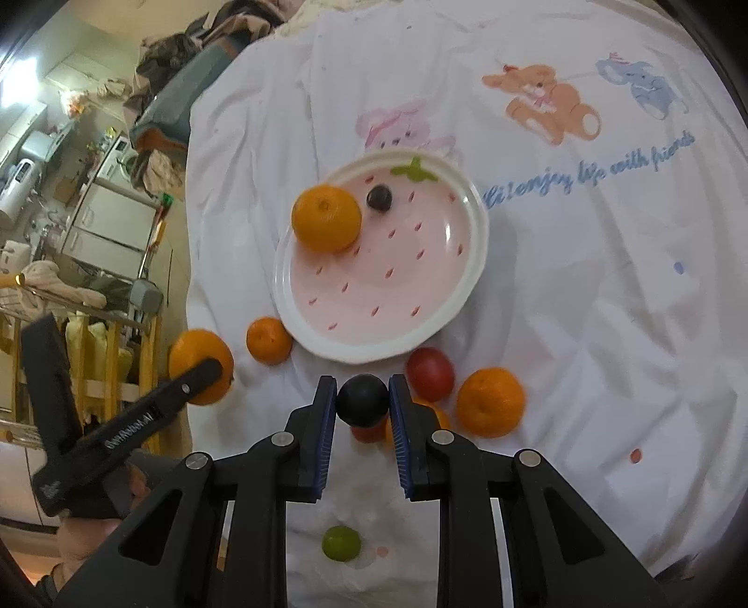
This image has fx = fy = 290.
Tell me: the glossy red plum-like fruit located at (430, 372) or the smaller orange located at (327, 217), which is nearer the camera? glossy red plum-like fruit
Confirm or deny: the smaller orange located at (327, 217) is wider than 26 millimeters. yep
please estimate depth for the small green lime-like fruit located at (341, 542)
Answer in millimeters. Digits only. 164
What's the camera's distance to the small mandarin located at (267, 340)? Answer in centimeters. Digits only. 24.1
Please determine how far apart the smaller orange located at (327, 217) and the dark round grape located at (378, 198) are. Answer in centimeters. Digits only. 5.4
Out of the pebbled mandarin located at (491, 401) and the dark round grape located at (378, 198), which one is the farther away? dark round grape
